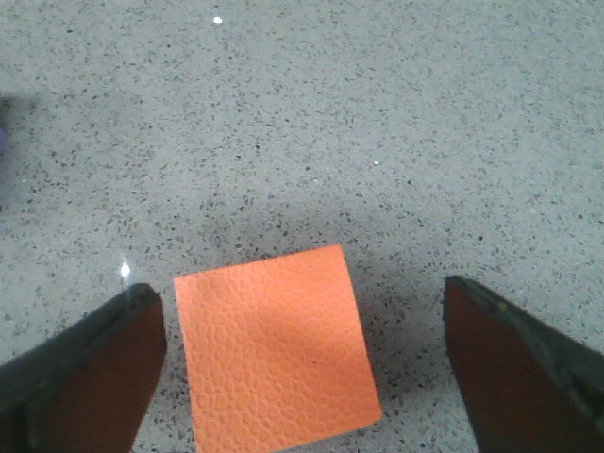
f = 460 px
> What depth does the camera see the spot at pixel (371, 47) at?
(A) 73.7 centimeters
(B) 28.1 centimeters
(C) 45.5 centimeters
(B) 28.1 centimeters
> Can you measure the spot at pixel (191, 172) to the spot at pixel (567, 162)?
(A) 20.7 centimeters
(B) 5.2 centimeters
(C) 10.4 centimeters
(D) 41.1 centimeters
(A) 20.7 centimeters
> Could you check which is nearer to the camera, the spot at pixel (567, 162) or the spot at pixel (383, 390)?
(A) the spot at pixel (383, 390)
(B) the spot at pixel (567, 162)
(A) the spot at pixel (383, 390)
